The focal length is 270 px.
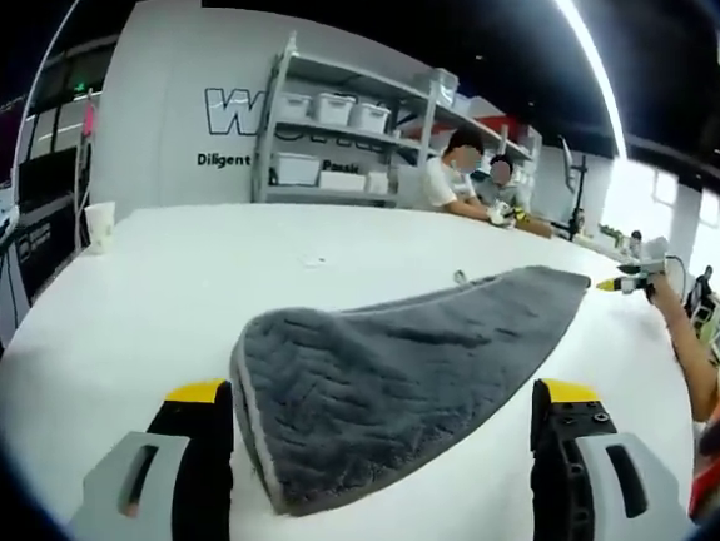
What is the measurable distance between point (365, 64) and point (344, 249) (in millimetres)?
2872

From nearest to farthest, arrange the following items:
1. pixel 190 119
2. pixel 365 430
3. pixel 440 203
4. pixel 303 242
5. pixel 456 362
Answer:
pixel 365 430, pixel 456 362, pixel 303 242, pixel 440 203, pixel 190 119

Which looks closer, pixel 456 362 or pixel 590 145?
pixel 456 362

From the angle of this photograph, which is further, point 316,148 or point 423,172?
point 316,148

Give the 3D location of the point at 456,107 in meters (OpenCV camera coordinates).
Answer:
(1.090, -1.916, 2.525)

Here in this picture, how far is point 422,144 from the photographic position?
236.6 centimetres

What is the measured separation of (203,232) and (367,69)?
2.864 meters

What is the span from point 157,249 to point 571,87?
441.3 centimetres

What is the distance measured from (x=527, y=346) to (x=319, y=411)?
0.759 ft

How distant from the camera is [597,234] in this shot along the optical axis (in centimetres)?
247.7

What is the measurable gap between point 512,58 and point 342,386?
3.696m

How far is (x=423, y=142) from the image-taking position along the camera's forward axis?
236.5cm

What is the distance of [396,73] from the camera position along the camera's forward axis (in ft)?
8.196

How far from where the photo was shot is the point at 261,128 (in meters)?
2.126

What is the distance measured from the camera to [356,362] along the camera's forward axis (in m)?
0.200

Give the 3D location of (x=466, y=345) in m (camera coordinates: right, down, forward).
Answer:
(0.103, 0.073, 0.238)

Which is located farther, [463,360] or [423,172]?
[423,172]

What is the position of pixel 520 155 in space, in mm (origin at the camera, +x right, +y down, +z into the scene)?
(2724, -1988, 3653)

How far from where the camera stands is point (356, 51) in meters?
2.185

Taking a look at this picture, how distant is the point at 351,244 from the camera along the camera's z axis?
21.09 inches

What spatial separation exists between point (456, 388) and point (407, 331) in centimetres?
8.2

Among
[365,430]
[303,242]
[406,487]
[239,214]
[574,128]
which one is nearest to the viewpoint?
[406,487]

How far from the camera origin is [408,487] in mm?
109
